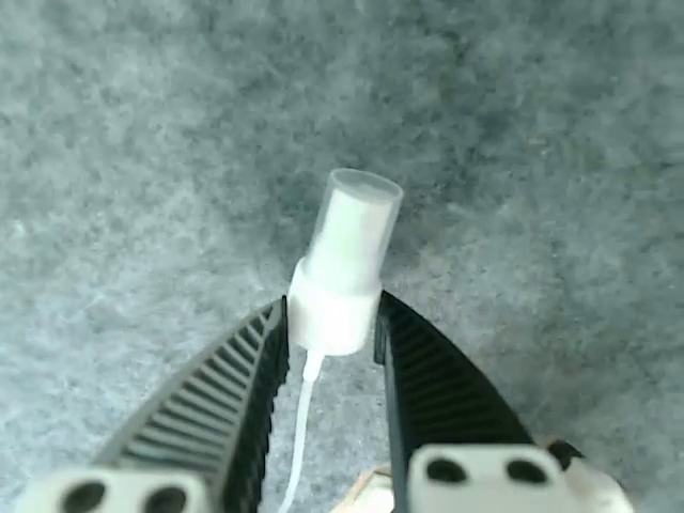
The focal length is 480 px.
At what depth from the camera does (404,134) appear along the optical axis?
0.387 ft

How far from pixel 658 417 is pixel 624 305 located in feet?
0.208

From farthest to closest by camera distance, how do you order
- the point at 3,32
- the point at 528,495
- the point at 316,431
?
the point at 316,431
the point at 3,32
the point at 528,495

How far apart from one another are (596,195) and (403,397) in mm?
83

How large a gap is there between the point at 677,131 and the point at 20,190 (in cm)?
16.8

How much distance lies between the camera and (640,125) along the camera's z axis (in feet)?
0.405

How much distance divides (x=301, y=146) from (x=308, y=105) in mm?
10

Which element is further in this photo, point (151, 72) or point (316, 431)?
point (316, 431)

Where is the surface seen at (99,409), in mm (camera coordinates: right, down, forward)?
(-80, 50, 162)

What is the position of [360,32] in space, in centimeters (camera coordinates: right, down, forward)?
(0.4, -4.9, 10.5)

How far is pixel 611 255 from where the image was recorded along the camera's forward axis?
5.73 inches

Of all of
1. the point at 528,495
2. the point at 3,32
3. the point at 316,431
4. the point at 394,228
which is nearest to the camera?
the point at 528,495

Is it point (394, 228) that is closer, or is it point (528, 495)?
point (528, 495)

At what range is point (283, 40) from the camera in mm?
104

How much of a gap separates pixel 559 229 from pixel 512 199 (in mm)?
19

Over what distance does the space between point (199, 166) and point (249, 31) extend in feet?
0.111

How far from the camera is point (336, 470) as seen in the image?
185mm

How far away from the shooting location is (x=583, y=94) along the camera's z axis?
0.118 metres

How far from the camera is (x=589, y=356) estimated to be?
6.55 inches

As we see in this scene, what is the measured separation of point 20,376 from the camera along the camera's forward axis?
15.3cm

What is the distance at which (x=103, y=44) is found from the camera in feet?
0.339

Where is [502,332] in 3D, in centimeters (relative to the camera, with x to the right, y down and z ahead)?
(5.3, 2.4, 15.7)

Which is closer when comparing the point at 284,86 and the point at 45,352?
the point at 284,86
